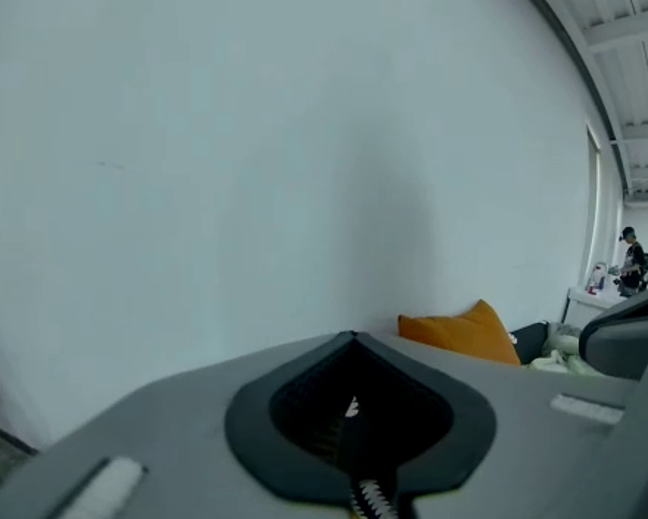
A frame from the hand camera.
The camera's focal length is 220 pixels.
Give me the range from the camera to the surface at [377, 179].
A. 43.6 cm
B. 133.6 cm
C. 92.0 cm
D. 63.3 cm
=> A.
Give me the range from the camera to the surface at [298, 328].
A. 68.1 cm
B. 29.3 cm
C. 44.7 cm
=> C.
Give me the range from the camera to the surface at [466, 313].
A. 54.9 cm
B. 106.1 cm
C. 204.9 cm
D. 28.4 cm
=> A.
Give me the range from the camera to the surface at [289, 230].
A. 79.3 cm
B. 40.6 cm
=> B.
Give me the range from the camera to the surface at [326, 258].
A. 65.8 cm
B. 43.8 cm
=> B.
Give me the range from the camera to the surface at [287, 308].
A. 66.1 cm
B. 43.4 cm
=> B.
